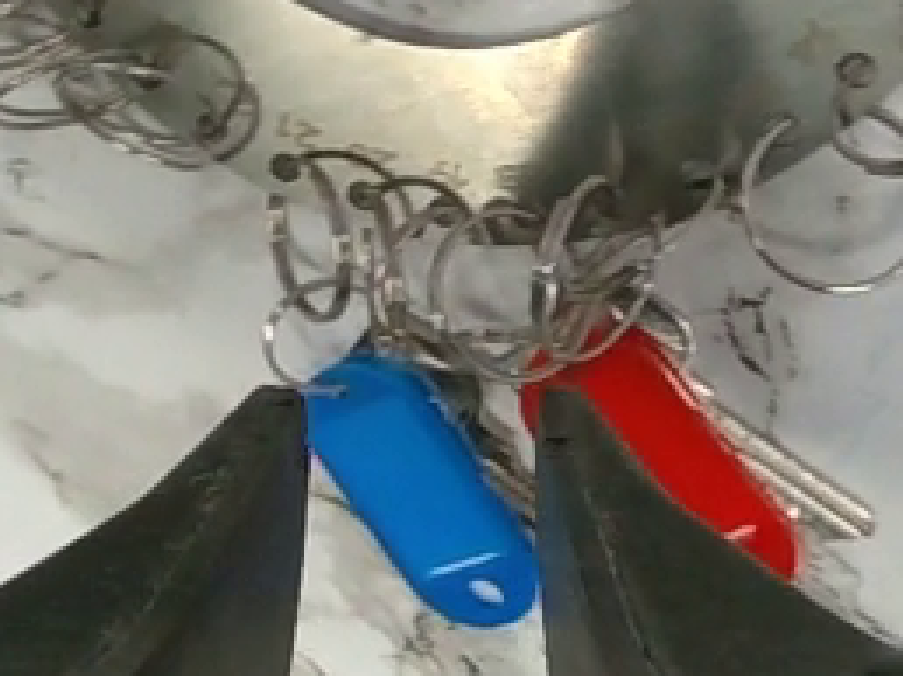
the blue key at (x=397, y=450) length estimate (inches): 1.9
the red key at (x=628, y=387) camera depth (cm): 18.2
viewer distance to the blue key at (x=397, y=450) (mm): 198
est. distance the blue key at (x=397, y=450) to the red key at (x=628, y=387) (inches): 1.5
